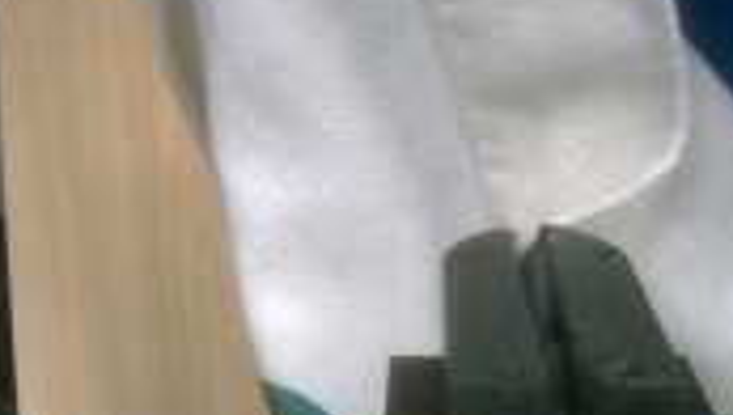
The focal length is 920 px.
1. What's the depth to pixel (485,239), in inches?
4.5in.
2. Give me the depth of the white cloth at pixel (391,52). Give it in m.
0.156m.
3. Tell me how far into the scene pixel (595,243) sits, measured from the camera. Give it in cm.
10.7cm.
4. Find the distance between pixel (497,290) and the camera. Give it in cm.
9.4cm.
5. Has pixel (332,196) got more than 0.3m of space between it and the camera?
No.
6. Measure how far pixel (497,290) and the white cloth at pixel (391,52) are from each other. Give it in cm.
7.1cm.
